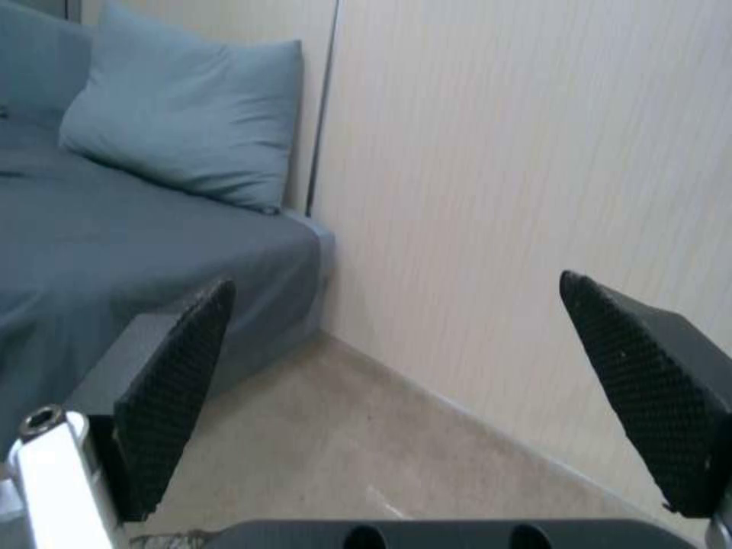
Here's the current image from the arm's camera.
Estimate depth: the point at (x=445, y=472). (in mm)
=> approx. 893 millimeters
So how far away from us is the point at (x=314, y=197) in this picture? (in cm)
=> approx. 124.1 centimeters
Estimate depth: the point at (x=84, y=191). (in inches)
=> approx. 32.6 inches
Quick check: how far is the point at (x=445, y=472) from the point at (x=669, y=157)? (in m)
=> approx. 0.721 meters
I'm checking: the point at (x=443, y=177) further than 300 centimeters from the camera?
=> no
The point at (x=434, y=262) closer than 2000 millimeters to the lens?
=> yes
